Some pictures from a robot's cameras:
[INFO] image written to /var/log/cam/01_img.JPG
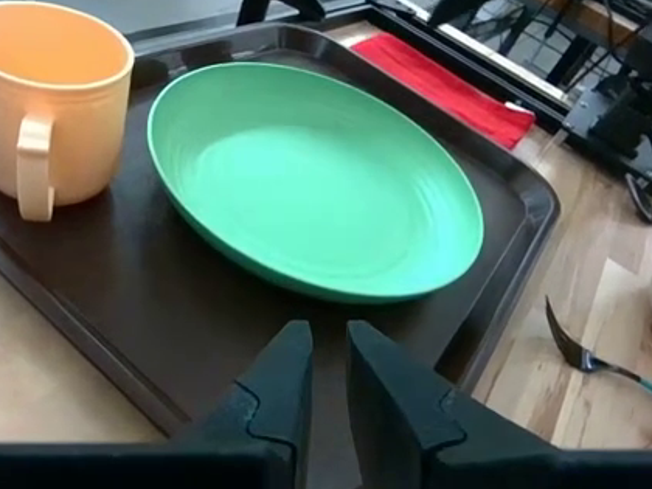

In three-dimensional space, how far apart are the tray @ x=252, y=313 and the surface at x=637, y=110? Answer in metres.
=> 0.564 metres
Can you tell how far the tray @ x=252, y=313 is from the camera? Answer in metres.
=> 0.301 metres
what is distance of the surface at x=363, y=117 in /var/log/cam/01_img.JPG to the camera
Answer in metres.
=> 0.456 metres
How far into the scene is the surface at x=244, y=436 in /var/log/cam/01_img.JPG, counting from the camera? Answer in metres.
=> 0.059 metres
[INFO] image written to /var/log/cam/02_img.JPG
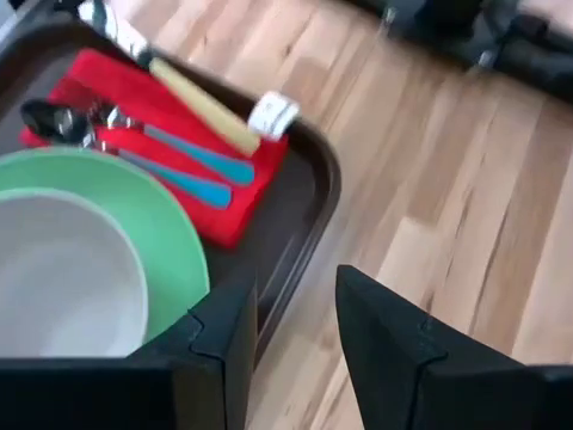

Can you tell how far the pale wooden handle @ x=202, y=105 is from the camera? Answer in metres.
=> 0.365 metres
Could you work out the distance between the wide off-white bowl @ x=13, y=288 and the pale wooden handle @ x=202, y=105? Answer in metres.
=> 0.225 metres
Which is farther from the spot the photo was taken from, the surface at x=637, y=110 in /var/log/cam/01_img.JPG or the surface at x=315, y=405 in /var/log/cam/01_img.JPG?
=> The surface at x=637, y=110 in /var/log/cam/01_img.JPG
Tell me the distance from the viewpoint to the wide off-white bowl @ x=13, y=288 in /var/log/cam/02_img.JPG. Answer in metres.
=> 0.296 metres
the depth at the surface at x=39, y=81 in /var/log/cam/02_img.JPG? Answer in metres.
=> 0.375 metres
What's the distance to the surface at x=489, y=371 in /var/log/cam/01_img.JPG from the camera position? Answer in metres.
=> 0.342 metres
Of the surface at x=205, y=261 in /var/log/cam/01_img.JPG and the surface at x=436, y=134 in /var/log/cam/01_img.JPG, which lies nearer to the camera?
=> The surface at x=205, y=261 in /var/log/cam/01_img.JPG
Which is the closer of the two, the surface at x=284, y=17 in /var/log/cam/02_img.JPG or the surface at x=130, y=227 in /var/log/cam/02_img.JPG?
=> The surface at x=130, y=227 in /var/log/cam/02_img.JPG
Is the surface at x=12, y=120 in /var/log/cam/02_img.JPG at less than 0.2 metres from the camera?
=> No
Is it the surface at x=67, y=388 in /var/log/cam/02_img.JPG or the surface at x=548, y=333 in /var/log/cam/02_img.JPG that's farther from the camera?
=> The surface at x=548, y=333 in /var/log/cam/02_img.JPG
